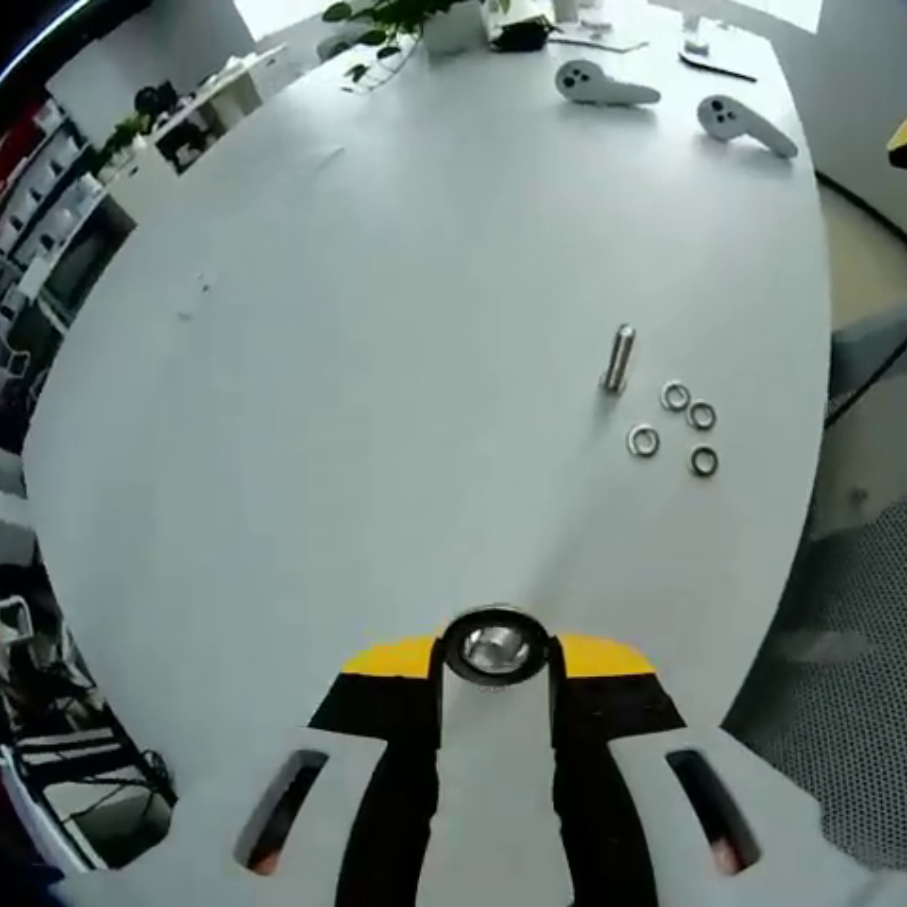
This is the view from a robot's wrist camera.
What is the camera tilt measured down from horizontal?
68 degrees
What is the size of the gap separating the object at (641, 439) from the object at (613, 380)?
22 millimeters
